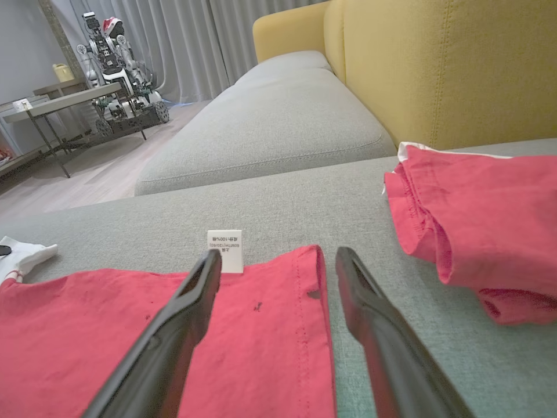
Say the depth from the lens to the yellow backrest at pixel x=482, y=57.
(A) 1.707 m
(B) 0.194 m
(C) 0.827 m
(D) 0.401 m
D
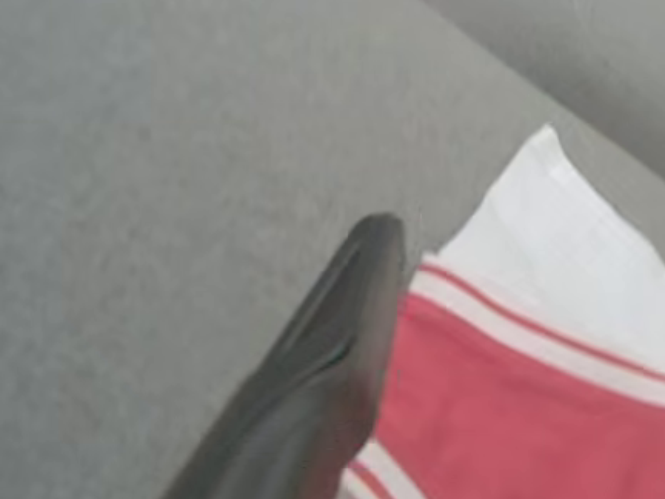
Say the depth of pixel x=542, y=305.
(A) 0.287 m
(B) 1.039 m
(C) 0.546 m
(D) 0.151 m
A
